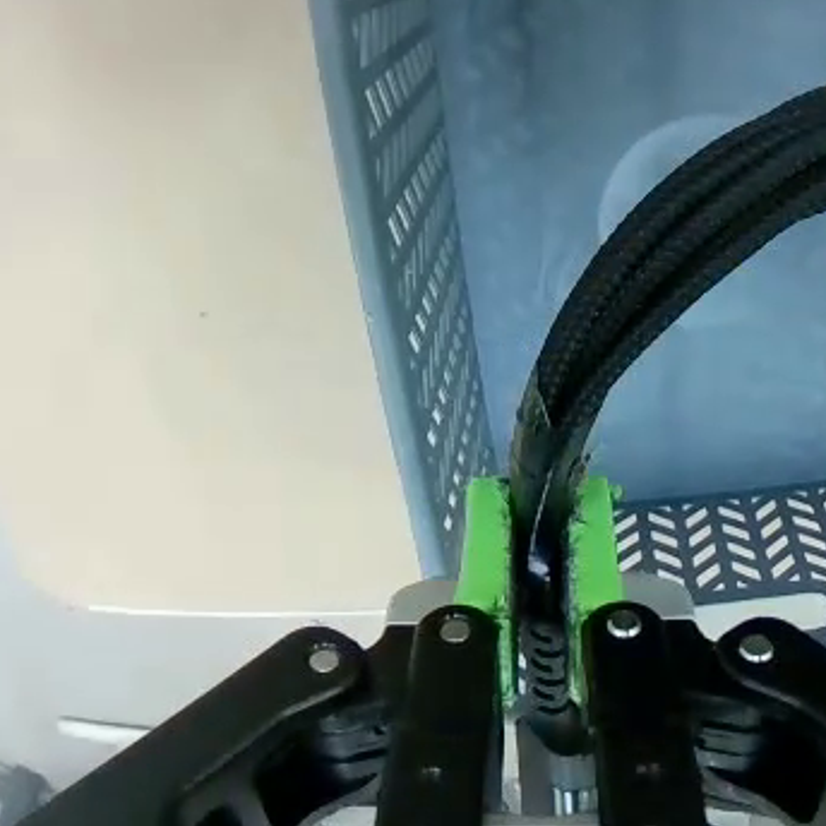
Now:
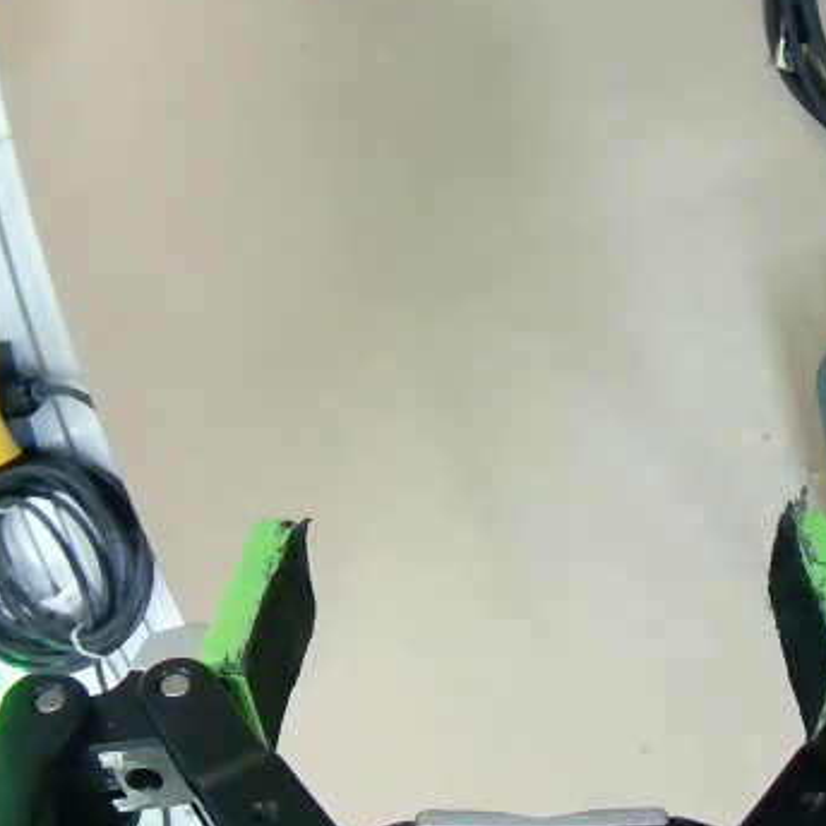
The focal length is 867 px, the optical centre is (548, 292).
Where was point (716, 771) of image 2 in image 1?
[282, 366]
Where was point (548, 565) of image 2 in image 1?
[117, 77]
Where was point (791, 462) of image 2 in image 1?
hidden
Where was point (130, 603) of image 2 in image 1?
out of view
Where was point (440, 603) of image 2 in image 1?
[22, 106]
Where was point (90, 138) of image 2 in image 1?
out of view
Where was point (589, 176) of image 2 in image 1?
out of view
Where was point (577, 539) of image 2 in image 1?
[145, 51]
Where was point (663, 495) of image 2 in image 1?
[234, 16]
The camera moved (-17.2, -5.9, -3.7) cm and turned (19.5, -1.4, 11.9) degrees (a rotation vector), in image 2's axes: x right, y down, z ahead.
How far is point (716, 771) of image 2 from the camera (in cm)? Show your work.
Same point in image 1: (282, 366)
Lens distortion: too large to triangulate
Estimated depth ≈ 38.0 cm
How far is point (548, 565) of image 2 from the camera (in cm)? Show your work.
Same point in image 1: (117, 77)
Lens distortion: too large to triangulate
Estimated depth ≈ 36.4 cm
